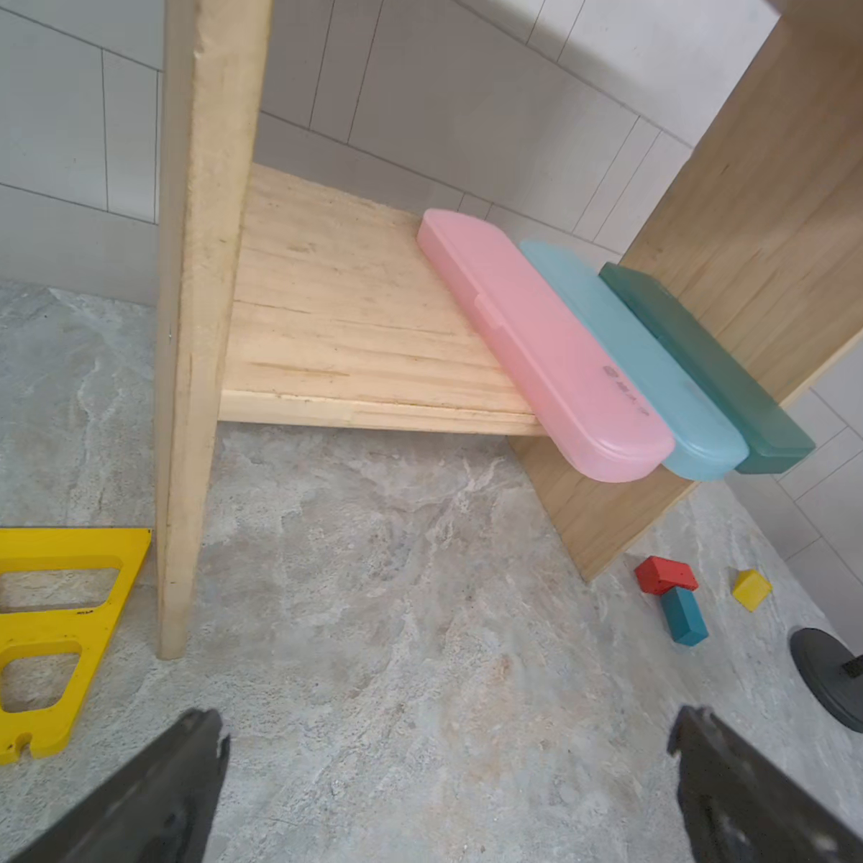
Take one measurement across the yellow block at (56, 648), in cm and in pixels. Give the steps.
Actual size ≈ 12.4 cm
Edges: (56, 529), (57, 752)
Apparent size = √((57 − 56)² + (752 − 529)²) = 223 px
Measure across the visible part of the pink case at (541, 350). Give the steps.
Actual size ≈ 21.6 cm
Edges: (428, 210), (643, 475)
Apparent size = √((643 − 428)² + (475 − 210)²) = 341 px
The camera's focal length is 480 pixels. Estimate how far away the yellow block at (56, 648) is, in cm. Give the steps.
Depth = focal length × actual size ÷ apparent size = 480 × 12.4 ÷ 223 = 26.7 cm
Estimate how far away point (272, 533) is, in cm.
38.3
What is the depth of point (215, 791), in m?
0.09
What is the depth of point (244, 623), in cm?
33.3
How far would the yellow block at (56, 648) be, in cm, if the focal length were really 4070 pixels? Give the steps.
Depth = focal length × actual size ÷ apparent size = 4070 × 12.4 ÷ 223 = 226.3 cm
